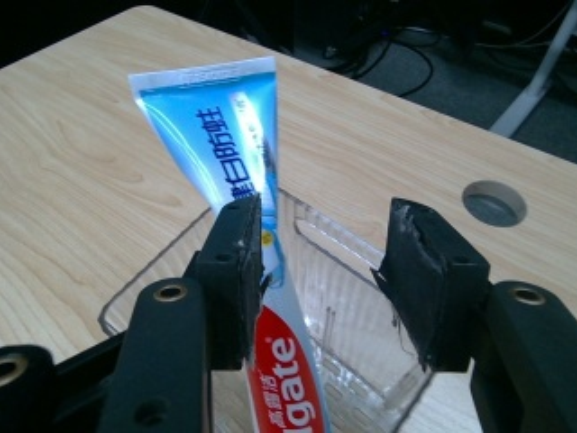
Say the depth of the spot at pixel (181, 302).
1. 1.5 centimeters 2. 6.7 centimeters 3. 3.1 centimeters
2. 6.7 centimeters

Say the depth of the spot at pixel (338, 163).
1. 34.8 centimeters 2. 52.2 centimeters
1. 34.8 centimeters

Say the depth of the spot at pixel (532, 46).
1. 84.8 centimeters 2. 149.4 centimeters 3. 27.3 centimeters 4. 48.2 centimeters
2. 149.4 centimeters

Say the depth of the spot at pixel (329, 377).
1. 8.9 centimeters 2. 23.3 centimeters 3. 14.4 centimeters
2. 23.3 centimeters

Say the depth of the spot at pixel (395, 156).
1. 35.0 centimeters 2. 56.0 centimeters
1. 35.0 centimeters

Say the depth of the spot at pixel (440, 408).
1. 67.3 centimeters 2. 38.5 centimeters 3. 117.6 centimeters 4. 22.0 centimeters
4. 22.0 centimeters

